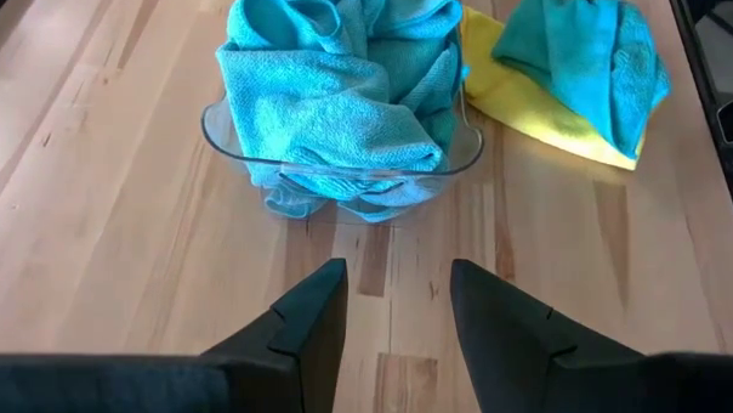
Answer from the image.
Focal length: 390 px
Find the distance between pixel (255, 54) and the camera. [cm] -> roughly 25.0 centimeters
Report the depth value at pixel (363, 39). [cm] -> roughly 26.5 centimeters
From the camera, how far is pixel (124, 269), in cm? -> roughly 29.3 centimeters
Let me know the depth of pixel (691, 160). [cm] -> roughly 38.0 centimeters
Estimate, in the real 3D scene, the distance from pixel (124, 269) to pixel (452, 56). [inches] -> roughly 11.3 inches
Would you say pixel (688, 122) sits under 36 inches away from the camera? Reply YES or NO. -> YES
